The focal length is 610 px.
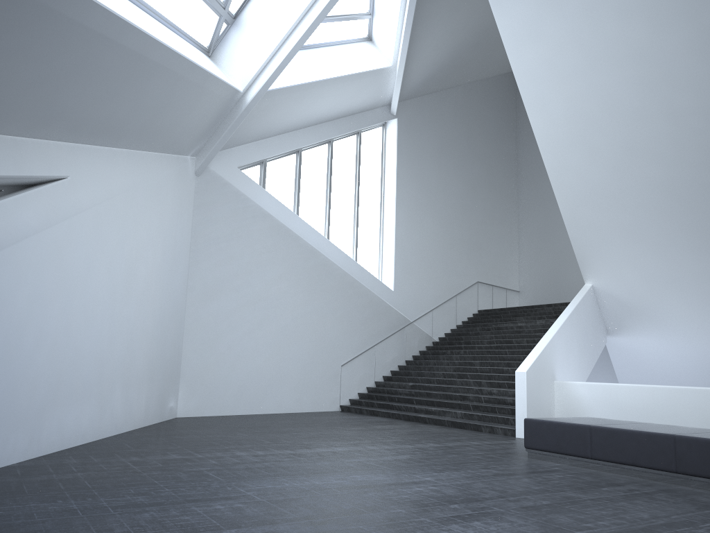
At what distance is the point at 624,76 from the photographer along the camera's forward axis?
36.8ft

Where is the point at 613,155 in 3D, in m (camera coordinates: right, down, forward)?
(5.40, -2.31, 12.85)

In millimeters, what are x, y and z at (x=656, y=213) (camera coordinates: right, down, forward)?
(6482, -1139, 13200)

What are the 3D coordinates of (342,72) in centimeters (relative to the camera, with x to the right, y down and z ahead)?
(-32, -508, 1612)

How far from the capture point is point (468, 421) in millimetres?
13252

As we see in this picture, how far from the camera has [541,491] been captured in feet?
21.2

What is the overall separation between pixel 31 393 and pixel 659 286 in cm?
1366

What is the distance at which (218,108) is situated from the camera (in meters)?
12.8

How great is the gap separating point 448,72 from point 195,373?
13814 mm

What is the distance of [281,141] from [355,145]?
12.5 feet

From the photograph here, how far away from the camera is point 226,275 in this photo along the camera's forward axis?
1496cm

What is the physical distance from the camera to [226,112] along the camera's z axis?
13.5 metres

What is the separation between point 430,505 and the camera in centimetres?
561

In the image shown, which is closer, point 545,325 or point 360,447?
point 360,447

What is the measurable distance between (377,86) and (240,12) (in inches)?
257

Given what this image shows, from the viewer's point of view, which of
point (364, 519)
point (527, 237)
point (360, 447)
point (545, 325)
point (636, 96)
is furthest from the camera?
point (527, 237)

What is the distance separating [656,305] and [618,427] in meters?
8.83

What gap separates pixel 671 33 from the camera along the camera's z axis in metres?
9.98

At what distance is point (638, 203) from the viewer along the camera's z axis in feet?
43.9

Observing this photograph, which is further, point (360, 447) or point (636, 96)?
point (636, 96)

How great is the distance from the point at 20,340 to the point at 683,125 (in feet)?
36.5

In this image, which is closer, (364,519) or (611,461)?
(364,519)

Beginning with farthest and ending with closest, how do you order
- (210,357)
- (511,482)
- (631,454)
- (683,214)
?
(210,357) → (683,214) → (631,454) → (511,482)
